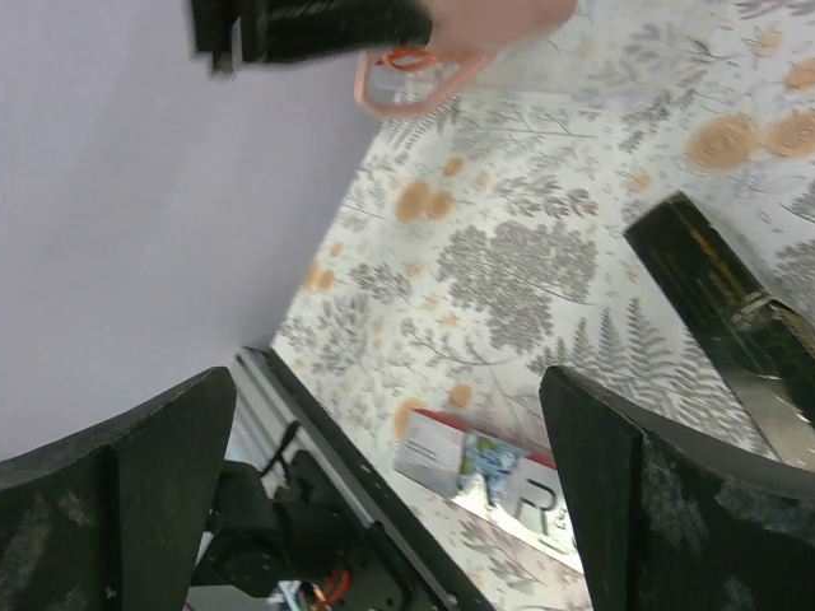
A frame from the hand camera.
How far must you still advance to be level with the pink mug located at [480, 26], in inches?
7.4
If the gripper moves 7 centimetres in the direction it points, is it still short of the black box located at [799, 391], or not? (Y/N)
N
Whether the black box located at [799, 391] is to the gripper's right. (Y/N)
Y
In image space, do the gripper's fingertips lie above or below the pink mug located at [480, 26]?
below
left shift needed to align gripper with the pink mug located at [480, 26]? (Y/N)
N
